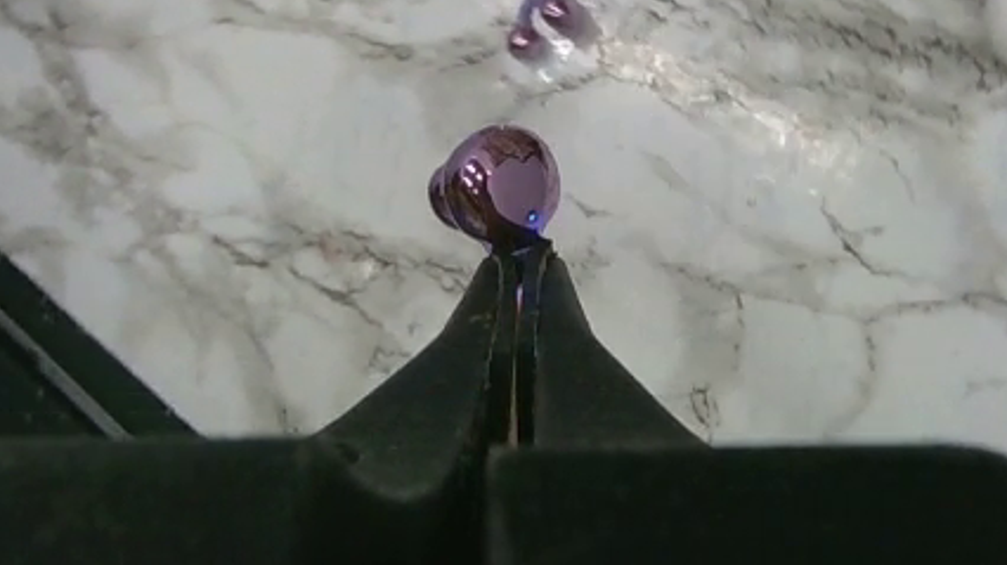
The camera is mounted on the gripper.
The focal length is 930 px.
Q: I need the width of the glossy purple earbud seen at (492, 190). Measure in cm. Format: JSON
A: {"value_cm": 1.8}
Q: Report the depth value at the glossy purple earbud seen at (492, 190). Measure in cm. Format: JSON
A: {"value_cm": 13.7}
